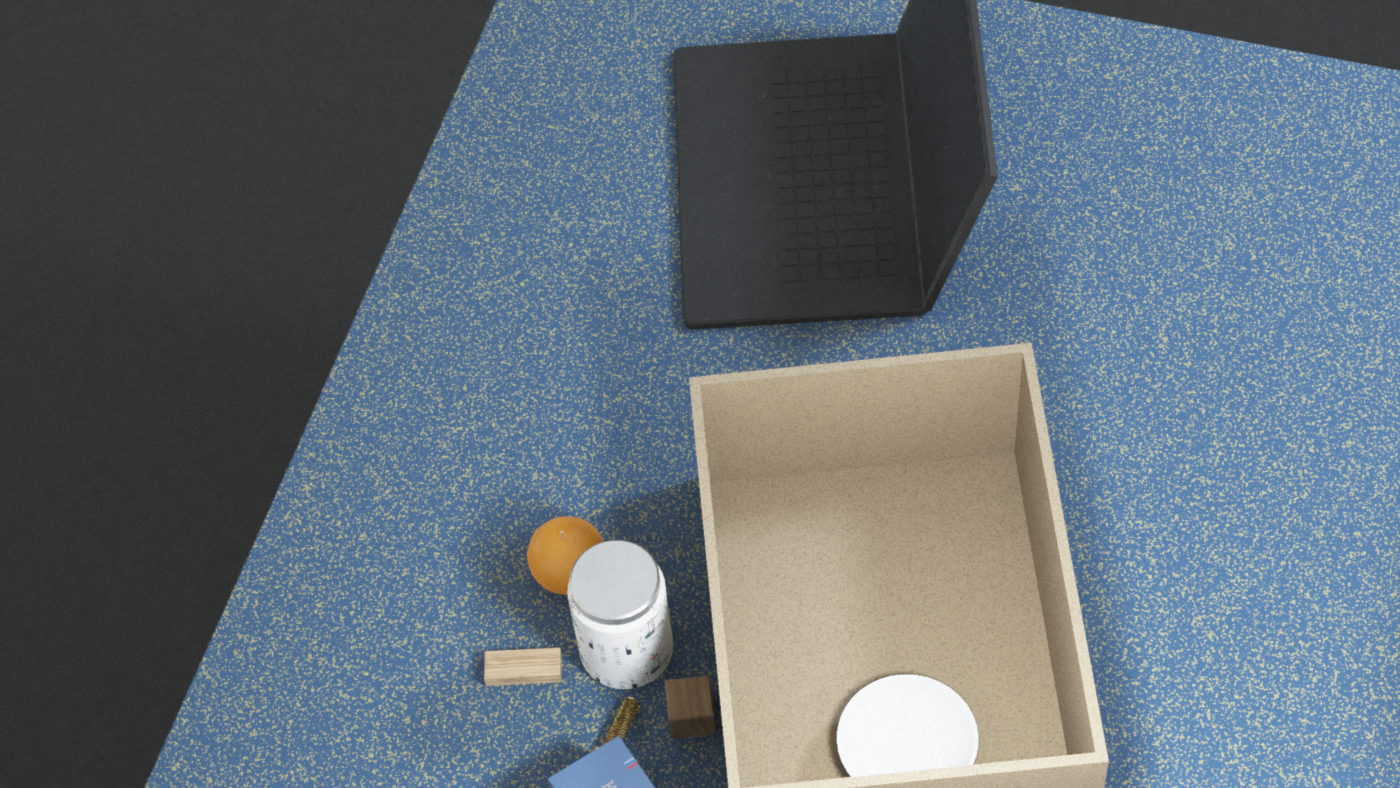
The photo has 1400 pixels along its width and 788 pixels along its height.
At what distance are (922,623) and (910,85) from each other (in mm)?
586

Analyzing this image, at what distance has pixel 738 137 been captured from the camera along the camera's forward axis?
8.534ft

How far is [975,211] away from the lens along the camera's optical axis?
92.38 inches

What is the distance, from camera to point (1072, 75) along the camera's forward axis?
263.5 centimetres

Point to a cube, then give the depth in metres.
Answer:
[690,707], 2.233 metres

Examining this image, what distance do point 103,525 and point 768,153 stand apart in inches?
47.93

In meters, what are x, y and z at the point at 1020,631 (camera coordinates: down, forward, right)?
(0.210, 2.294, 0.284)

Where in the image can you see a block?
(523, 666)

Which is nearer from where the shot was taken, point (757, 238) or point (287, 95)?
point (757, 238)

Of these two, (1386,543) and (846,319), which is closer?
(1386,543)

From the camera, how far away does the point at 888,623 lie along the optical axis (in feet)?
7.566

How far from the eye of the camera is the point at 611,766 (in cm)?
216.0

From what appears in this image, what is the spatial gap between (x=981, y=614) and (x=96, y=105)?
1.930m

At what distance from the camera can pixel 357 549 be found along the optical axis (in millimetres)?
2382

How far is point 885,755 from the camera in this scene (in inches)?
87.91

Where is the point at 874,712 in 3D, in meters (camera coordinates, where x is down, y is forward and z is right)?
(0.276, 2.245, 0.151)

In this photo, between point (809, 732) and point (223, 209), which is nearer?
point (809, 732)

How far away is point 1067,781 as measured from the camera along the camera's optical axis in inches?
81.39

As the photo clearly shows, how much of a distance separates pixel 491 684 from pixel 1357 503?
798 mm
